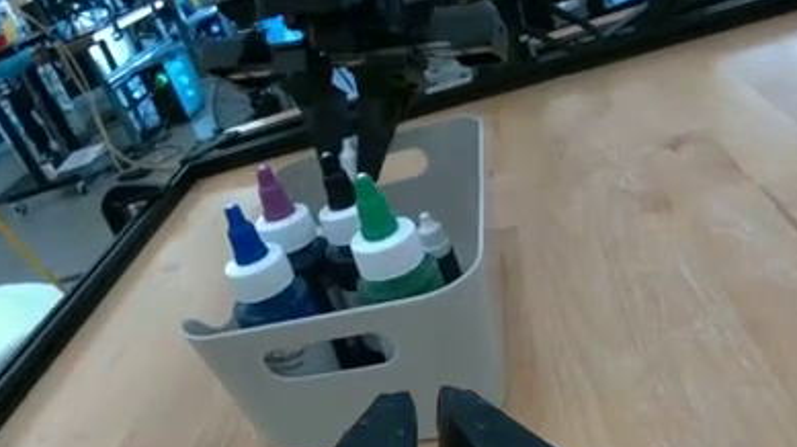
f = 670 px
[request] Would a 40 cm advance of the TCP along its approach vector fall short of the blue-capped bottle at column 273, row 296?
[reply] No
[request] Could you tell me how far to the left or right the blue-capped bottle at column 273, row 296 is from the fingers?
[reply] It comes to 4.6 cm to the left.
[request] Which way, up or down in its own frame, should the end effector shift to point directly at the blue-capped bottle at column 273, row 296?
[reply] It's down in the gripper's frame.
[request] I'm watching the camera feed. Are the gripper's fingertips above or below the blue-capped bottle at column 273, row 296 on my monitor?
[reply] The gripper's fingertips appear below the blue-capped bottle at column 273, row 296 in the photo.
